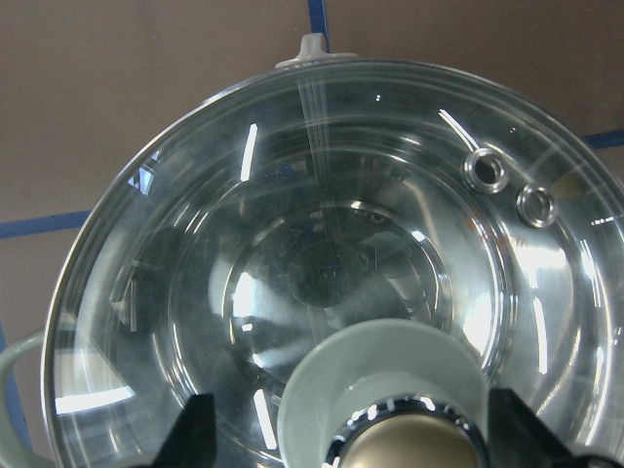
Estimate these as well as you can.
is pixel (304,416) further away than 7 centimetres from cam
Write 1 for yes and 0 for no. 1
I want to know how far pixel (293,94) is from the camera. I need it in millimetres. 171 millimetres.
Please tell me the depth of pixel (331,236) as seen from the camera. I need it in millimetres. 266 millimetres.
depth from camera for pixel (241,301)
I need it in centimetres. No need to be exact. 27 centimetres.
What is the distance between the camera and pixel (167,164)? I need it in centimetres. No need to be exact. 17 centimetres.
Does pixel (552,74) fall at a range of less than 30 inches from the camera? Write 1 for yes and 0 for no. 1
